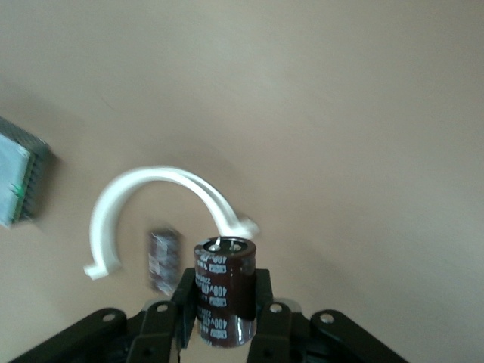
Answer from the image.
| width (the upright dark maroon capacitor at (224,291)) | 0.026 m |
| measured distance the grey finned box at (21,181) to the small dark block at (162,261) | 0.183 m |
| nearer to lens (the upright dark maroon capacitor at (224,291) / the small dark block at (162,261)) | The upright dark maroon capacitor |
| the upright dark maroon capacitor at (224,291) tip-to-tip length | 0.051 m |
